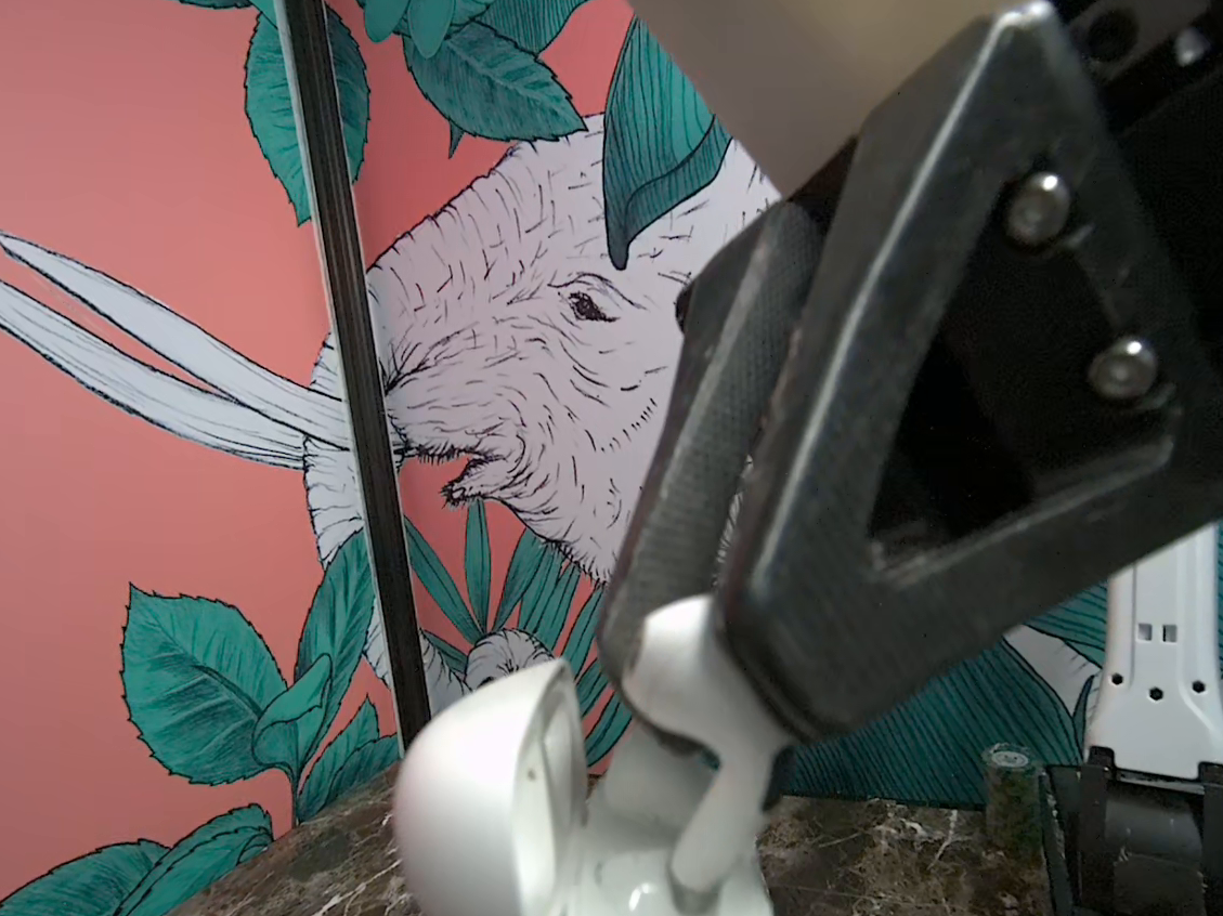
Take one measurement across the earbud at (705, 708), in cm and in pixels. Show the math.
Real size ≈ 2.6 cm
Endpoints: (678, 602), (744, 856)
Size in the image = √((744 − 678)² + (856 − 602)²) = 262 px
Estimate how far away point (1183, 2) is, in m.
0.090
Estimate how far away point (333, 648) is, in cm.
89.7
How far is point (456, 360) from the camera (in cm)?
90.4
